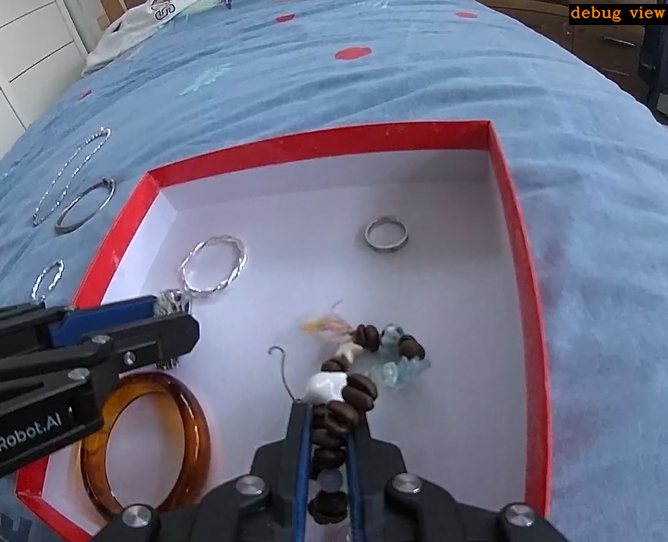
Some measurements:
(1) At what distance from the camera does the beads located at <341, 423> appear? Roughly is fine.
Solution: Approximately 99 mm.
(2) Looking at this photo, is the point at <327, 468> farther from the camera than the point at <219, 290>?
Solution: no
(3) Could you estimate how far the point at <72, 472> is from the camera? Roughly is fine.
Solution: I'd say 127 mm.
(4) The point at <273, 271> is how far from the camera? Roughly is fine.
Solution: Maybe 179 mm.
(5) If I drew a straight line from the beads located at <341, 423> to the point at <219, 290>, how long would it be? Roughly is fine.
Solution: 106 mm
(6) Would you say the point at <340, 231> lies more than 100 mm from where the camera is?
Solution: yes
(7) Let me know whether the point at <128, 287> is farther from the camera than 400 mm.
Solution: no
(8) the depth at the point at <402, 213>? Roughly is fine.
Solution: Approximately 182 mm.
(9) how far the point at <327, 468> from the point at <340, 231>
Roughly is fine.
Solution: 118 mm or so.
